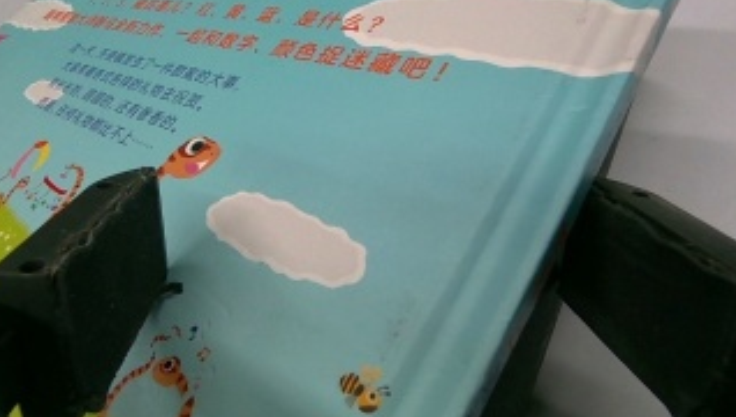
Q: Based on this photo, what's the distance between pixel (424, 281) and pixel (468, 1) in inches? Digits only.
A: 2.7
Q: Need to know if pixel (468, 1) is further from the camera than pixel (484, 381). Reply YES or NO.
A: YES.
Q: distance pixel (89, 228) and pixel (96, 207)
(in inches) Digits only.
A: 0.3
